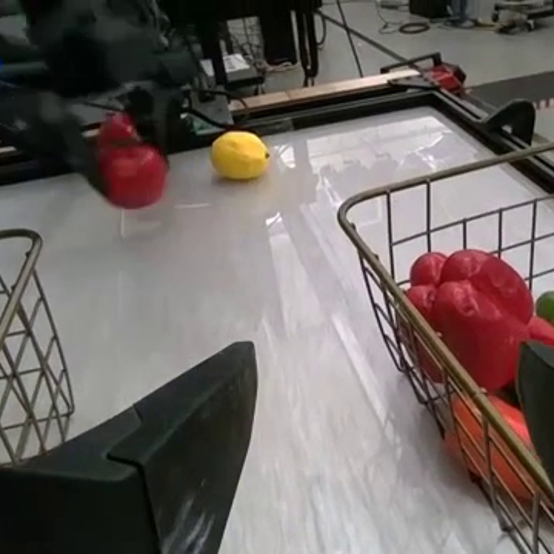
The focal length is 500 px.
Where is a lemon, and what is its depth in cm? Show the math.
Pixel: (239, 153)
Edge pixels: (211, 156), (268, 156)
Span in the image = 268 - 211 = 57 px
Real span ≈ 6.3 cm
Distance = focal length * real span / span in the image = 500 * 6.3 / 57 = 55.3 cm
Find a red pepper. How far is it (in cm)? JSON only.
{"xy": [474, 316], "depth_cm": 24.8}
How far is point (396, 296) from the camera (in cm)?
21.4
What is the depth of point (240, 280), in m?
0.430
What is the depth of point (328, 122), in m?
0.693
